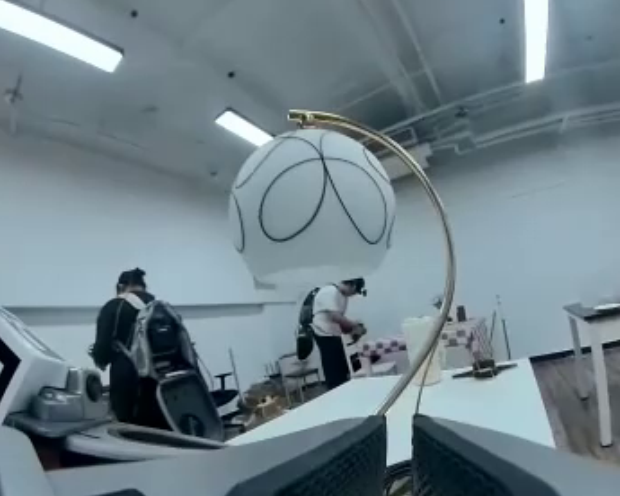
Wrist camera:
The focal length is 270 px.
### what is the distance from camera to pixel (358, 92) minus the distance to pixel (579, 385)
1.73 m.

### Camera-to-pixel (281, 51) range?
2.40 m.

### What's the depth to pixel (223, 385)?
2.88 m.

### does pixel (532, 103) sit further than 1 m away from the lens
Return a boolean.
True

